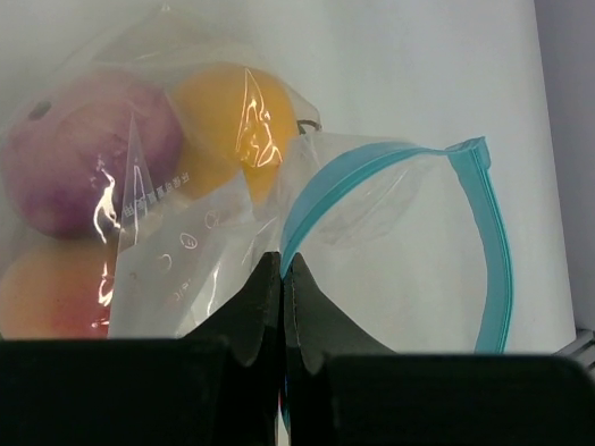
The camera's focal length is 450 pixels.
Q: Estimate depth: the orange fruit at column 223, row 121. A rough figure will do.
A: Close to 23 centimeters.
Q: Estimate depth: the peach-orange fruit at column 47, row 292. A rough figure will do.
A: Close to 20 centimeters.
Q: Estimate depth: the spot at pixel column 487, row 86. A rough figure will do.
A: Close to 50 centimeters.
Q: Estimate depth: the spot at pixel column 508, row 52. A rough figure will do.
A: Close to 54 centimeters.
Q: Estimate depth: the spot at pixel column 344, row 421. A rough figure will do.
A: Close to 3 centimeters.
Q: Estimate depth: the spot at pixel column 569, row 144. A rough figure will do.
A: Close to 61 centimeters.
